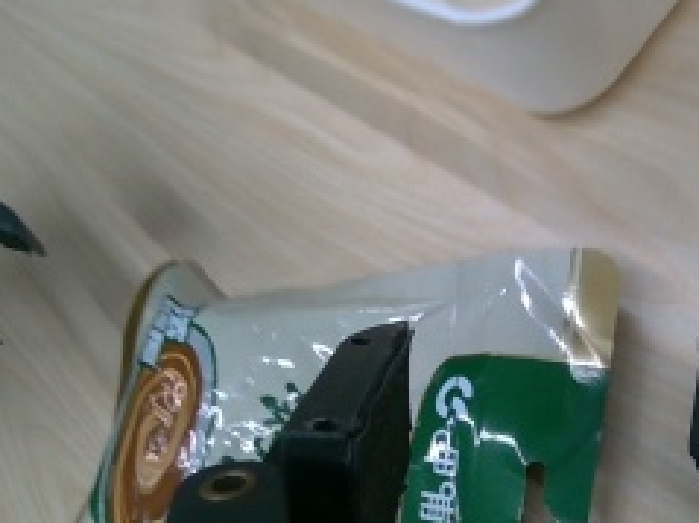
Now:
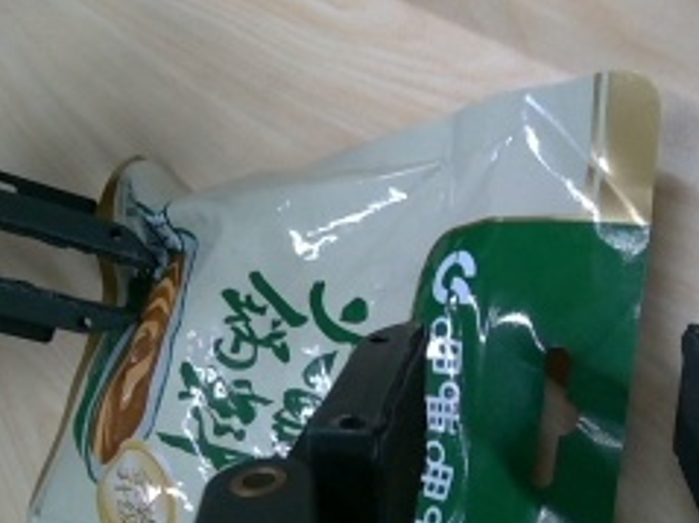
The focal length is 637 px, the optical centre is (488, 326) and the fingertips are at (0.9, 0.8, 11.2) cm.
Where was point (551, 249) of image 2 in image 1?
[533, 383]
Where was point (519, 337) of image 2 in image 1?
[506, 453]
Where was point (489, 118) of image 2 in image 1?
[488, 270]
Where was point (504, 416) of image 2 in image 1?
[492, 513]
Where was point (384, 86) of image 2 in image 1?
[393, 221]
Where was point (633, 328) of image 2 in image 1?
[595, 449]
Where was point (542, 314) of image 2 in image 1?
[524, 434]
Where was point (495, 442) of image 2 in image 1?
out of view
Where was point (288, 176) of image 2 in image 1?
[313, 295]
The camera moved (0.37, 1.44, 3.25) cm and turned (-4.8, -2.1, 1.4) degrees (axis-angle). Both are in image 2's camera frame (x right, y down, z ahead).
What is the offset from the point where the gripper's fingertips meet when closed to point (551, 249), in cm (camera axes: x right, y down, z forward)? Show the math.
Same point in image 1: (533, 383)
Lens distortion: small
With the camera's turn undone = (533, 383) rotated by (4.8, 2.1, -1.4) degrees = (557, 328)
Disparity in y = 328 - 249 = 79 px
Pixels from centre = 328 - 326 = 2 px
Depth = (focal length * move down - pixels from centre * move ahead) / disparity = (637 * 1.44 - 2 * 3.25) / 79 = (917.28 - 6.5) / 79 = 910.78 / 79 = 11.5 cm
Right of the camera = (x - centre x) * depth / focal length = (551 - 488) * 11.5 / 637 = 1.1 cm
Down from the camera = (y - centre y) * depth / focal length = (249 - 326) * 11.5 / 637 = -1.4 cm
Offset = (right, down, depth) - fingertips = (1.1, -1.4, 11.5) - (0.9, 0.8, 11.2) = (0.2, -2.2, 0.3) cm
Would closing now pinch that exact spot? no
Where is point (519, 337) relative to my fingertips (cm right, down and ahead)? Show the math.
Same point in image 1: (506, 453)
Lens distortion: small
With the camera's turn undone = (506, 453) rotated by (4.8, 2.1, -1.4) degrees = (531, 398)
Disparity in y = 398 - 337 = 61 px
Pixels from centre = 398 - 326 = 72 px
Depth = (focal length * move down - pixels from centre * move ahead) / disparity = (637 * 1.44 - 72 * 3.25) / 61 = (917.28 - 234) / 61 = 683.28 / 61 = 11.2 cm
Right of the camera = (x - centre x) * depth / focal length = (519 - 488) * 11.2 / 637 = 0.5 cm
Down from the camera = (y - centre y) * depth / focal length = (337 - 326) * 11.2 / 637 = 0.2 cm
Offset = (right, down, depth) - fingertips = (0.5, 0.2, 11.2) - (0.9, 0.8, 11.2) = (-0.4, -0.6, 0.0) cm
Would closing now pinch that exact spot? yes
